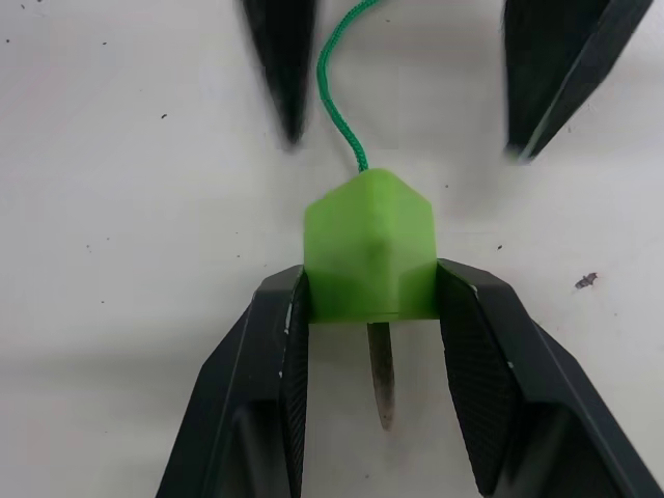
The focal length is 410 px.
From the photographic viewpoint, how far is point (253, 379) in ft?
0.201

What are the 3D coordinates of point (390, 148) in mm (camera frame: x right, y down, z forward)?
(17, -28, 116)

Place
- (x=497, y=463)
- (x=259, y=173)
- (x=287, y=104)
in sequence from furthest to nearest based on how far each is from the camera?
(x=259, y=173), (x=287, y=104), (x=497, y=463)

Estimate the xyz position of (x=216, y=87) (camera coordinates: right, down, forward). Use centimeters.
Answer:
(-3.4, -4.6, 11.8)

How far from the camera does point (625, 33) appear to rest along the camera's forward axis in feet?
0.228

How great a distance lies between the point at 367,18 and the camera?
125 mm

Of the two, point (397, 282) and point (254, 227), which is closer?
point (397, 282)

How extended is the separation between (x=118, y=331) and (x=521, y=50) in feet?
0.371

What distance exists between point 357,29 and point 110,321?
0.108 meters

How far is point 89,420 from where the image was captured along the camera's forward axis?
0.092 meters

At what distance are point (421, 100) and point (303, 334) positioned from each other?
3.09 inches

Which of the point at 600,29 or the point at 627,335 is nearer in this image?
the point at 600,29

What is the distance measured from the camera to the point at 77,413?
92mm

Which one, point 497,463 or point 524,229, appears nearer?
point 497,463

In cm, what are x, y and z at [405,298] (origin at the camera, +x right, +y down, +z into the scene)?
(1.4, 1.0, 8.0)

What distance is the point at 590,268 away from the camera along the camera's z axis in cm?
11.3

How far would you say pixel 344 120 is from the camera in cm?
11.7

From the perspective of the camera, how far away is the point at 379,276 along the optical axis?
0.078 m

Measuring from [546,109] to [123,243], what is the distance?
0.102m

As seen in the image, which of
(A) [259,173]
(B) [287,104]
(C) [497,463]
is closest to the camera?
(C) [497,463]

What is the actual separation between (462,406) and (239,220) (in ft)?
0.228

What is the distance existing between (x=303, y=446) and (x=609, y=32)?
93 mm

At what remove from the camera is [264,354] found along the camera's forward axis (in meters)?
0.064
